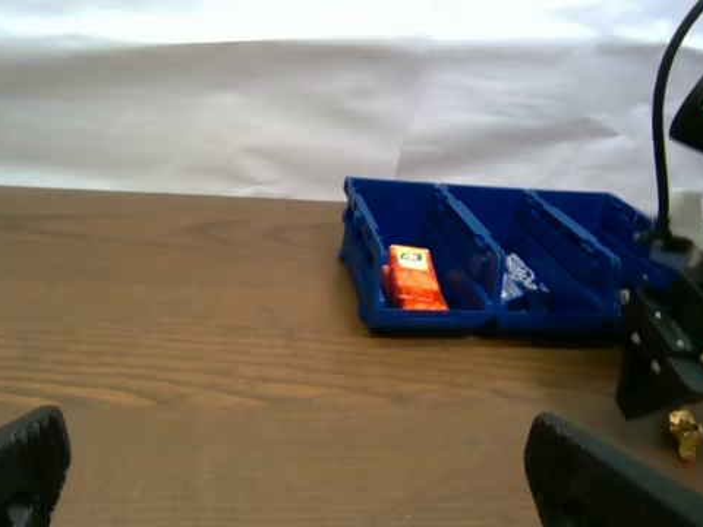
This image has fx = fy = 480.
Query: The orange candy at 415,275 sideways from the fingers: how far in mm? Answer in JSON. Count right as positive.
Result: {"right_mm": 89}
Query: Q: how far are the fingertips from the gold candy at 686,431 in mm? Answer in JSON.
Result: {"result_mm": 363}
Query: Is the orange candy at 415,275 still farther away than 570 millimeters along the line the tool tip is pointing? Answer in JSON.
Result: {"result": false}
